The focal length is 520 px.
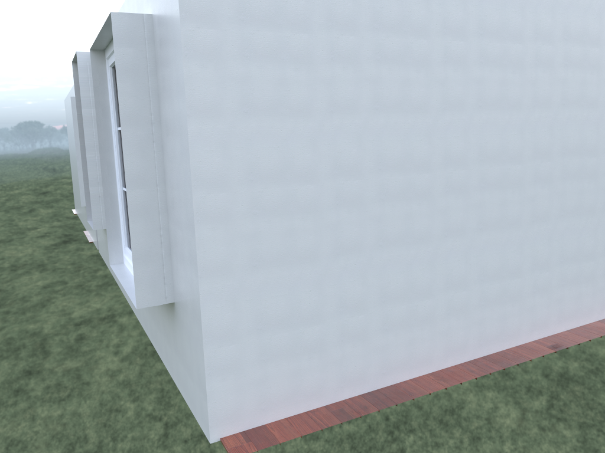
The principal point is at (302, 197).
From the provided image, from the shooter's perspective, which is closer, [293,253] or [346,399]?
[293,253]

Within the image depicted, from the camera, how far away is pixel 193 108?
9.70 ft

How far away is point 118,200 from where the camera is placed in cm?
490

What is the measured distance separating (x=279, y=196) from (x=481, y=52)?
1.93 metres

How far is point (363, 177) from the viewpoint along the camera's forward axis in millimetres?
3514

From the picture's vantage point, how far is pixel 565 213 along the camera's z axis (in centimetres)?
448

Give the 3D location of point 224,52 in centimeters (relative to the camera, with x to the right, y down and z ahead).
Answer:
(-45, -83, 301)

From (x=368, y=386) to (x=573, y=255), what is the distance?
7.39 ft

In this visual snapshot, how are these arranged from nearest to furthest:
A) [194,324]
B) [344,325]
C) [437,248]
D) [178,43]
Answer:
1. [178,43]
2. [194,324]
3. [344,325]
4. [437,248]

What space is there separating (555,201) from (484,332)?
4.17ft

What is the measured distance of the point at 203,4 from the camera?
2930 mm

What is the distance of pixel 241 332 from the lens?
3215mm

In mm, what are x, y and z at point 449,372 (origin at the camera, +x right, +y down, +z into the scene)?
(1104, 1319, 3933)

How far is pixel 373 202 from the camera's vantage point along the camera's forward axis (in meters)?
3.57

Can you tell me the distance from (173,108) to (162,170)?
57 cm

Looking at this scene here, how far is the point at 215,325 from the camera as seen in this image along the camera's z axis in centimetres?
313

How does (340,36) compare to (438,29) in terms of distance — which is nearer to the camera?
(340,36)

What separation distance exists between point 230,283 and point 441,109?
1935mm

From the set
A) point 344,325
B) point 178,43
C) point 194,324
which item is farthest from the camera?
point 344,325

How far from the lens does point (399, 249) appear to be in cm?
371

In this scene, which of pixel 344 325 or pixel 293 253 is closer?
pixel 293 253

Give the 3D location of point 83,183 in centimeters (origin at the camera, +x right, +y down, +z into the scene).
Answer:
(-400, -25, 953)

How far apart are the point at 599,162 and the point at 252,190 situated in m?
3.29
